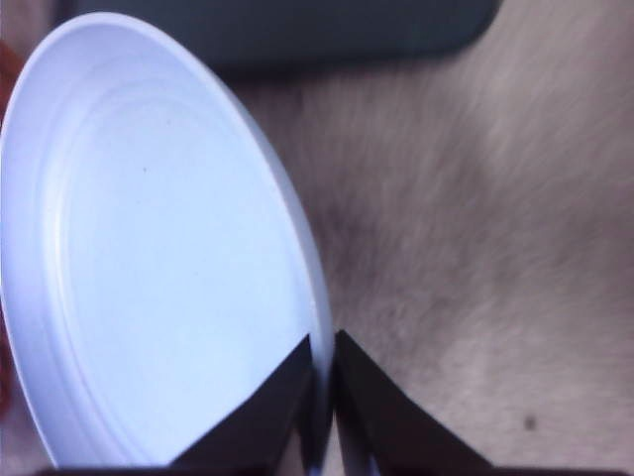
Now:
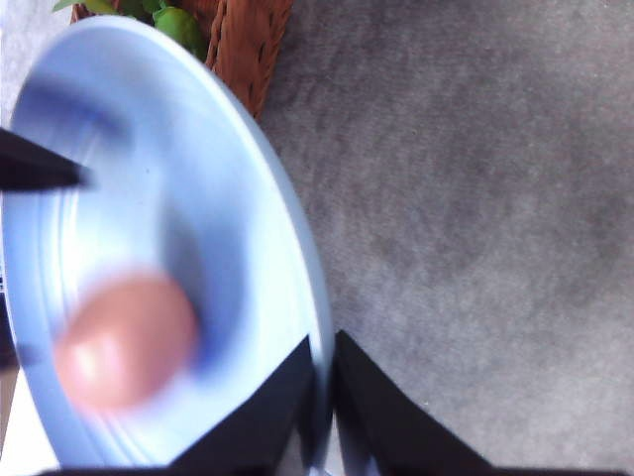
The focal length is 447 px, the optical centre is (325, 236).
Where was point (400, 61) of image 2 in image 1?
hidden
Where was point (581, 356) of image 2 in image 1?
hidden
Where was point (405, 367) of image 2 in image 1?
hidden
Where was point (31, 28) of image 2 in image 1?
out of view
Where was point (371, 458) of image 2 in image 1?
on the gripper
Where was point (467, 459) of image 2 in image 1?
on the gripper
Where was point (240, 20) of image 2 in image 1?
out of view
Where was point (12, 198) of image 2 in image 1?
out of view
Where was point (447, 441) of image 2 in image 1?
on the gripper
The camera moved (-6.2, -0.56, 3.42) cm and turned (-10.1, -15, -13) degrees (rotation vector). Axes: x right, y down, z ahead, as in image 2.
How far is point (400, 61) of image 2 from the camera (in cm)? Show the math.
Same point in image 1: hidden, so can't triangulate
Depth by eye ≈ 22.6 cm
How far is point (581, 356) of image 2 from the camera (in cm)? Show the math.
Same point in image 1: hidden, so can't triangulate
Depth by eye ≈ 17.1 cm
